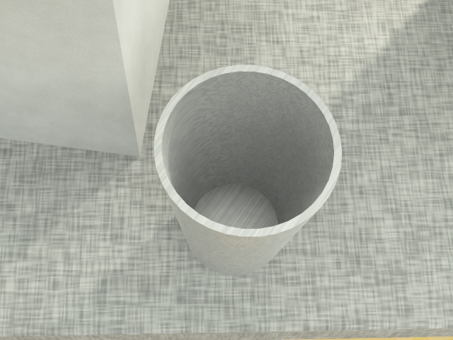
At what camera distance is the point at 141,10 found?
0.314 metres

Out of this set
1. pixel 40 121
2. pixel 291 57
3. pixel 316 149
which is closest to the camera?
pixel 316 149

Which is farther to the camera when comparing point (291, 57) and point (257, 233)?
point (291, 57)

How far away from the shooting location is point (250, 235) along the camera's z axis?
256mm

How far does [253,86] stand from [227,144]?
4.7cm

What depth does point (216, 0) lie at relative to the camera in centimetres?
41.6

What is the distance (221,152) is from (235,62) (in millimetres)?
83

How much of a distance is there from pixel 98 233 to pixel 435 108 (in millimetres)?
197

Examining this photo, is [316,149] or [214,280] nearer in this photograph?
[316,149]

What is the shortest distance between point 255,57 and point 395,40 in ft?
0.272

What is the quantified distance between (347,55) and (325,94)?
0.095 ft

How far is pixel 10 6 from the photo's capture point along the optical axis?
0.260m

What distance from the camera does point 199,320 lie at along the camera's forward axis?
1.127 feet

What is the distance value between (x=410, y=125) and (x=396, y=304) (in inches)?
3.99

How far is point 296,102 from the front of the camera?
0.288m

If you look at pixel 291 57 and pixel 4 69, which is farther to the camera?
pixel 291 57

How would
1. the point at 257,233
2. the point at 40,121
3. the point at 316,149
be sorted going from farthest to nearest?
1. the point at 40,121
2. the point at 316,149
3. the point at 257,233

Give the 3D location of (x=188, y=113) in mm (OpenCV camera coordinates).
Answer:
(-16, -23, 290)

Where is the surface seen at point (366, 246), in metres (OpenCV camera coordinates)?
(0.072, 0.039, 0.362)

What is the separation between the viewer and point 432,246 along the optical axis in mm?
363

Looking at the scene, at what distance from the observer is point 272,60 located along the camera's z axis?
0.401 meters

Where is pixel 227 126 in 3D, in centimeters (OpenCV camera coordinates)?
(0.0, -2.0, 31.7)

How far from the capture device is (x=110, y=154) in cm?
37.5
